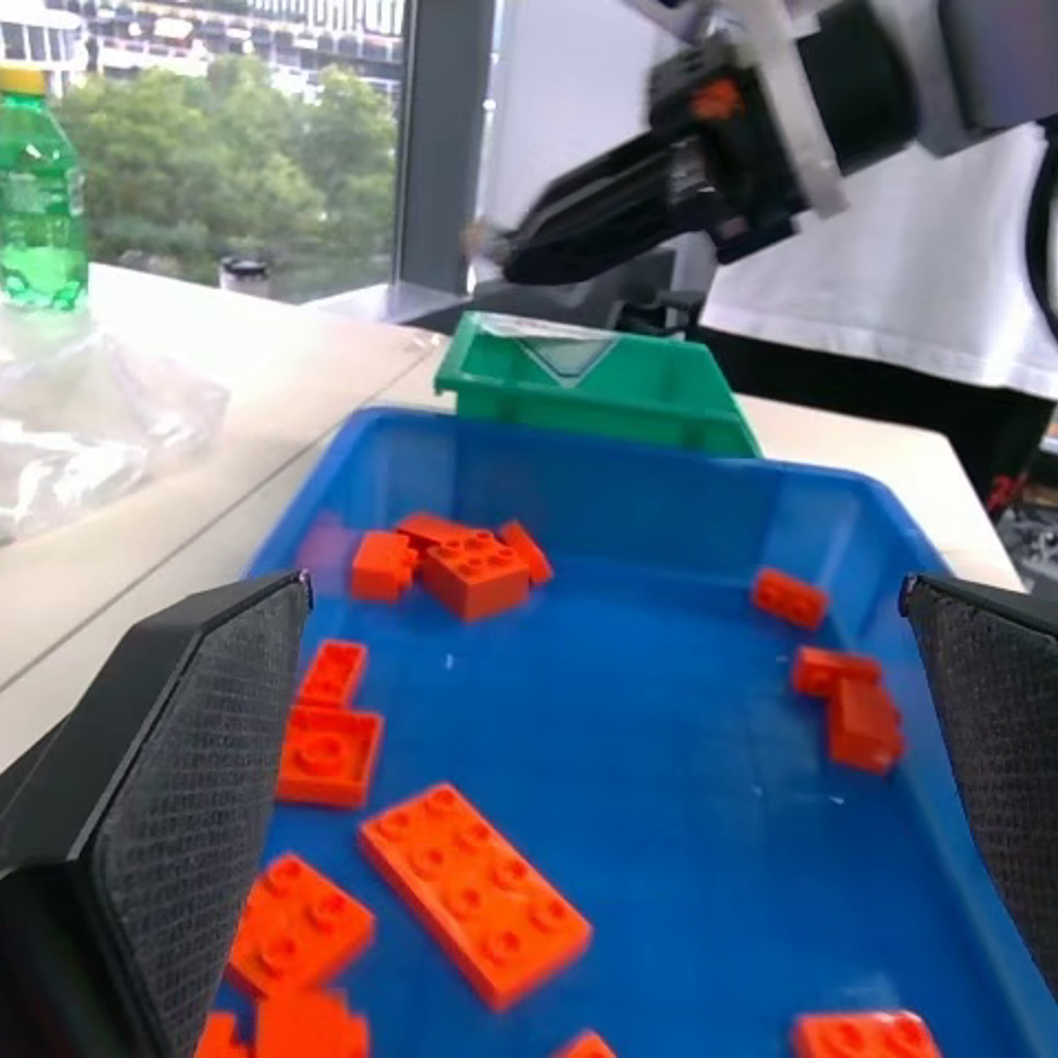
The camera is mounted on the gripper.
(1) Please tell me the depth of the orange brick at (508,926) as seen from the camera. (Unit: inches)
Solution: 8.4 in
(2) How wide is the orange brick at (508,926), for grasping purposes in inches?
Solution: 1.2 in
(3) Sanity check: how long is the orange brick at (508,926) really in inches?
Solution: 2.4 in
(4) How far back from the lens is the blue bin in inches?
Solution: 9.8 in
